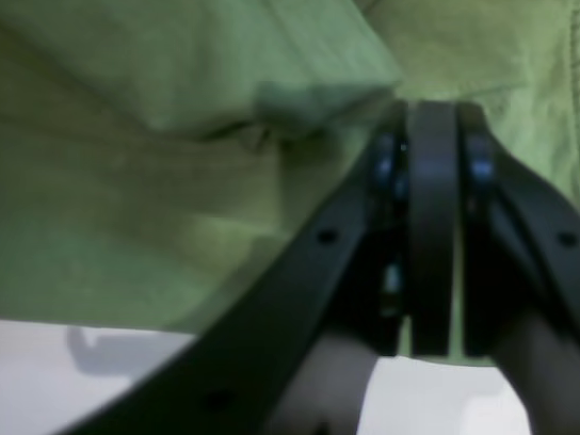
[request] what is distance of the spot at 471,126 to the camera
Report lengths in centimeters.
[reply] 9.9 centimeters
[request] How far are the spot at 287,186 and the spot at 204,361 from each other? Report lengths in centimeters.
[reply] 8.9 centimeters
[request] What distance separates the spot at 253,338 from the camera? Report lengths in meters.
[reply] 0.070 meters
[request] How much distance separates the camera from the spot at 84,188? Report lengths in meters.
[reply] 0.159 meters
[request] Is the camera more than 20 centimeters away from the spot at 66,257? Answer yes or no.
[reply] No
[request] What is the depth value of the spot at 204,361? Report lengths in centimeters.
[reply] 6.7 centimeters
